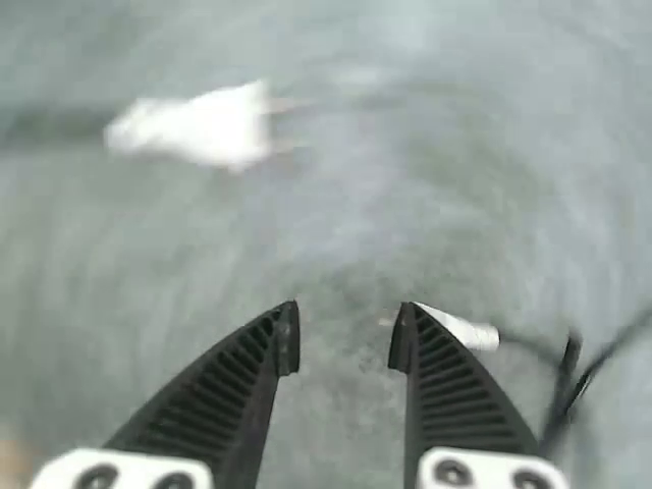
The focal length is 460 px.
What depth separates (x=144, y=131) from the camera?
0.142 m

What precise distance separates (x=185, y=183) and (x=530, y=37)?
137mm

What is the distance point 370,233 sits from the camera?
6.79 inches

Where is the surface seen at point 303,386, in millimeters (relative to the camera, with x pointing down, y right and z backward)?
(58, -7, -180)

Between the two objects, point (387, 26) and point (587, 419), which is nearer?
point (387, 26)

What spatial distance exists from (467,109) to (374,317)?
0.086 metres

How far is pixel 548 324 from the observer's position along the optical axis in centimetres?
21.0

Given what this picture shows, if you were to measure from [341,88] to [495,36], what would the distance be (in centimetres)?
6.2

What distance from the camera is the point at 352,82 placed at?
15.7 cm

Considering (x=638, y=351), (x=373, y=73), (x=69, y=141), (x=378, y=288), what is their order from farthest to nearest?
(x=638, y=351)
(x=378, y=288)
(x=373, y=73)
(x=69, y=141)

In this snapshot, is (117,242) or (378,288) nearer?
(117,242)

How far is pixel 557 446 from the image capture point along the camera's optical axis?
9.21 inches

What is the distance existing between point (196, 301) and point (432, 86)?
4.43 inches

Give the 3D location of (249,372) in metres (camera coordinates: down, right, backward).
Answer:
(0.029, -0.015, -0.100)

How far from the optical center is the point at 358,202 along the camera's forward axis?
16.8cm

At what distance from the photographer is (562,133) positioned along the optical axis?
0.616ft

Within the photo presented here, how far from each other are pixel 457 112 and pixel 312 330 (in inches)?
3.85

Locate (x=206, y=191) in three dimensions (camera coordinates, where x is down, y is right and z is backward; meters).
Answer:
(-0.016, -0.038, -0.151)

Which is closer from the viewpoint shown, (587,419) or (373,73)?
(373,73)

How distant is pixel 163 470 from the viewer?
0.072 metres

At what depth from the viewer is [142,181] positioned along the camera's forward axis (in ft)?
0.476

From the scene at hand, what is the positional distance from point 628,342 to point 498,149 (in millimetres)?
129

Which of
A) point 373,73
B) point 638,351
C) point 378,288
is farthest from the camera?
point 638,351
